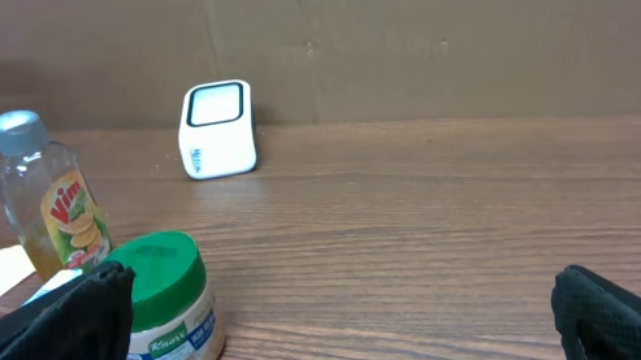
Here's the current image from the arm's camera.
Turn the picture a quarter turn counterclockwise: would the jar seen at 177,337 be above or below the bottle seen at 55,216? above
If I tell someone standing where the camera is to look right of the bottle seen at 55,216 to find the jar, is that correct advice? yes
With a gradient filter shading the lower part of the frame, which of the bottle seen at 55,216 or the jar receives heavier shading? the jar
